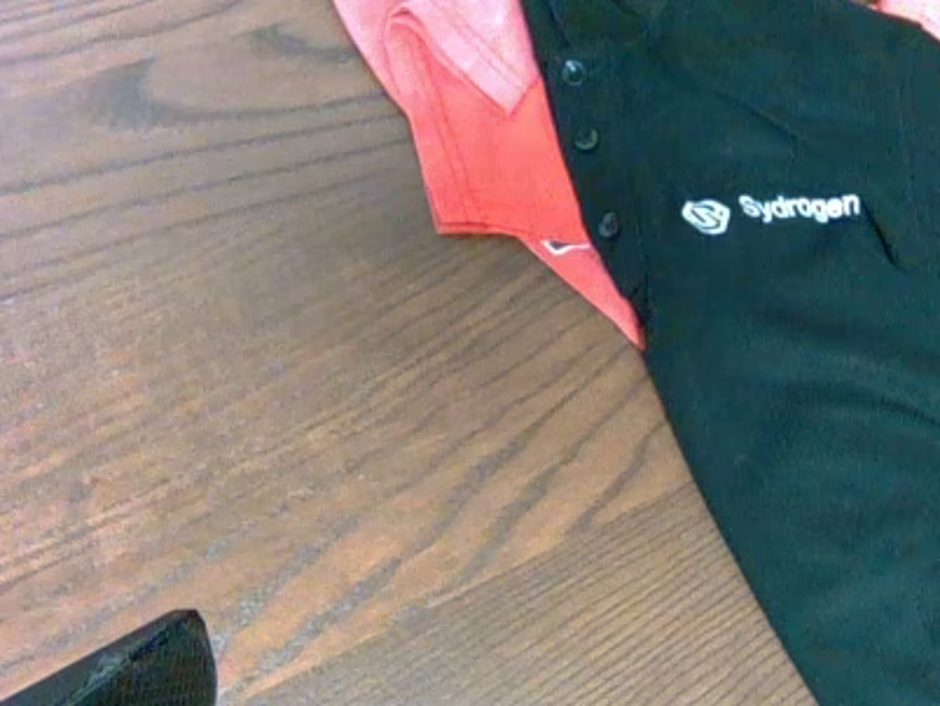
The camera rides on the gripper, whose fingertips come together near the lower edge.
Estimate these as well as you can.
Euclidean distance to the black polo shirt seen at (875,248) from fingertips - 314 mm
